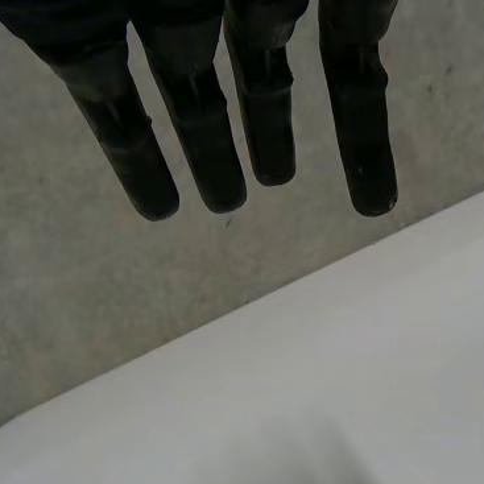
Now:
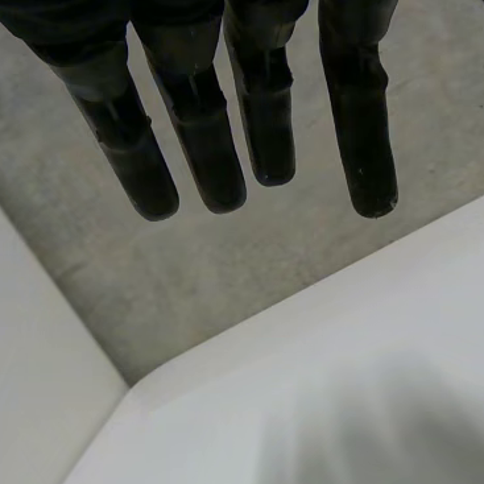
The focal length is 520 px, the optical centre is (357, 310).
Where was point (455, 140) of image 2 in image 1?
[306, 164]
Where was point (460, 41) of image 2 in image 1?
[307, 73]
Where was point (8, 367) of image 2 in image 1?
out of view
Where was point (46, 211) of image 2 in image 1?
out of view
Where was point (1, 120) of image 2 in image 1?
out of view
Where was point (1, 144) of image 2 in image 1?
out of view
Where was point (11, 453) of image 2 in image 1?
out of view
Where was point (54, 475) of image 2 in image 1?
out of view
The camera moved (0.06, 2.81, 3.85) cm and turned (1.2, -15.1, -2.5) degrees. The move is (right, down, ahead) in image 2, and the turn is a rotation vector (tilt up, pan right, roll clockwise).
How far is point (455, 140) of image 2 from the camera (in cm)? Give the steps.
Match in image 1: (306, 164)
Lens distortion: small
Corrected for the turn = (306, 164) rotated by (-1.2, 15.1, 2.5) degrees = (450, 175)
Parallax in y = 175 - 140 = 35 px
Pixels from centre = 175 - 310 = -135 px
Depth = (focal length * move down - pixels from centre * move ahead) / parallax = (520 * 2.81 - (-135) * 3.85) / 35 = (1461.2 - (-519.75)) / 35 = 1980.95 / 35 = 56.6 cm
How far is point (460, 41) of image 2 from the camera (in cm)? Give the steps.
Match in image 1: (307, 73)
Lens distortion: small
Corrected for the turn = (307, 73) rotated by (-1.2, 15.1, 2.5) degrees = (455, 84)
Parallax in y = 84 - 41 = 43 px
Pixels from centre = 84 - 310 = -226 px
Depth = (focal length * move down - pixels from centre * move ahead) / parallax = (520 * 2.81 - (-226) * 3.85) / 43 = (1461.2 - (-870.1)) / 43 = 2331.3 / 43 = 54.2 cm
